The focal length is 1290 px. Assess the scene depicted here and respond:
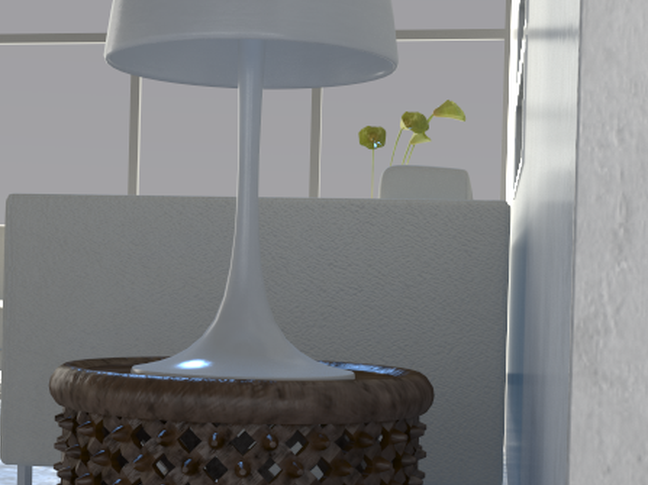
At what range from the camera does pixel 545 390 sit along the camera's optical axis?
1.18m

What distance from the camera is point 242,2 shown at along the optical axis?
53.8 inches

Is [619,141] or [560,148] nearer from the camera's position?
[619,141]

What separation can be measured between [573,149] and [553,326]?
0.25 m

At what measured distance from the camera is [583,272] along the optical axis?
2.79 feet

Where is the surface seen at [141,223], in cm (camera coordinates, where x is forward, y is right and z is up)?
(202, -29, 3)

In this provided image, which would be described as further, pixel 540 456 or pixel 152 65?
pixel 152 65

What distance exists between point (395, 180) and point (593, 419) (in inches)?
48.7

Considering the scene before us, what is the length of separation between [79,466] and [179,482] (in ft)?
0.47

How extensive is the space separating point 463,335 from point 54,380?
2.40ft

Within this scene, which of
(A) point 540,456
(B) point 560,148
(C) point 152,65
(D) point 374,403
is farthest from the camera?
(C) point 152,65

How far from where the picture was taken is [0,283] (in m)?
4.76

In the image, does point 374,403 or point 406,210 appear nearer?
point 374,403

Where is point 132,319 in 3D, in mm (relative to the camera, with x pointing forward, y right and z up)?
(2019, -303, -122)

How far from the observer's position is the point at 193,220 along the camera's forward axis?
2012 millimetres

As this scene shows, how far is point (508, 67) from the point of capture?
650 centimetres

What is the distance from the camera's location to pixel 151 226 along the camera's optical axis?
2.02 m

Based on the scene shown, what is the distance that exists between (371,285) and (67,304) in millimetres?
487

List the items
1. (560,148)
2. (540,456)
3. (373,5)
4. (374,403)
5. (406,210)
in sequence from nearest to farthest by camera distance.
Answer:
(560,148) → (540,456) → (374,403) → (373,5) → (406,210)

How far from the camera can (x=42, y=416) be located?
80.0 inches

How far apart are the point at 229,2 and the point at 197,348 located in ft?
1.30

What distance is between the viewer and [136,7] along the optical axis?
55.8 inches

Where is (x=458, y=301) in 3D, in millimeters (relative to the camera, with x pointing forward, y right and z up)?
(1955, 203, -90)
